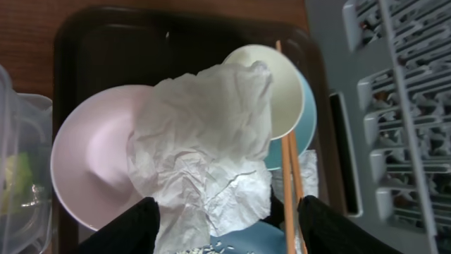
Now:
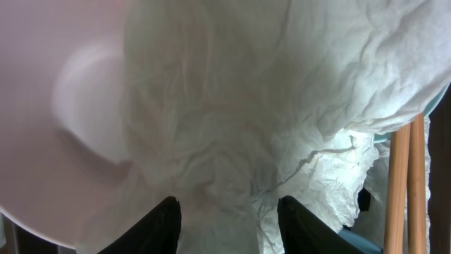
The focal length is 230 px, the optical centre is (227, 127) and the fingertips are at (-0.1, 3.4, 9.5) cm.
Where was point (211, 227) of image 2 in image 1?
[180, 218]
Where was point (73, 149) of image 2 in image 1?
[93, 183]
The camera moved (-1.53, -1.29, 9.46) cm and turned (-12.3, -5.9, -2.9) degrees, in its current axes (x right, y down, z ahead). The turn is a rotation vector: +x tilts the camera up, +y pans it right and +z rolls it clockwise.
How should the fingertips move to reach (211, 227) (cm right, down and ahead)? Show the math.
Match in image 1: (180, 218)
Lens distortion: small
Without the rotation = (180, 218) rotated by (12.3, 5.9, 2.9) degrees = (203, 162)
Shift in y = 162 − 227 = -65 px
Pixels from centre = 162 − 127 = 35 px
Depth = (focal length × move down − pixels from centre × move ahead) / shift = (230 × (-1.29) − 35 × 9.46) / (-65) = (-296.7 − 331.1) / (-65) = -627.8 / (-65) = 9.7 cm
Right of the camera = (x − centre x) × depth / focal length = (211 − 227) × 9.7 / 230 = -0.7 cm
Down from the camera = (y − centre y) × depth / focal length = (227 − 127) × 9.7 / 230 = 4.2 cm
Offset = (right, down, depth) − fingertips = (-0.7, 4.2, 9.7) − (-0.1, 3.4, 9.5) = (-0.6, 0.8, 0.2) cm
Would the fingertips close on that exact spot? yes
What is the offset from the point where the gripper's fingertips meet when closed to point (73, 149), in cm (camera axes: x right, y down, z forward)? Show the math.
Match in image 1: (93, 183)
Lens distortion: small
Without the rotation = (93, 183) rotated by (12.3, 5.9, 2.9) degrees = (125, 125)
Shift in x = 125 − 73 = 52 px
Pixels from centre = 125 − 227 = -102 px
Depth = (focal length × move right − pixels from centre × move ahead) / shift = (230 × (-1.53) − (-102) × 9.46) / 52 = (-351.9 − (-964.92)) / 52 = 613.02 / 52 = 11.8 cm
Right of the camera = (x − centre x) × depth / focal length = (73 − 227) × 11.8 / 230 = -7.9 cm
Down from the camera = (y − centre y) × depth / focal length = (149 − 127) × 11.8 / 230 = 1.1 cm
Offset = (right, down, depth) − fingertips = (-7.9, 1.1, 11.8) − (-0.1, 3.4, 9.5) = (-7.8, -2.3, 2.3) cm
Would the fingertips close on that exact spot? no
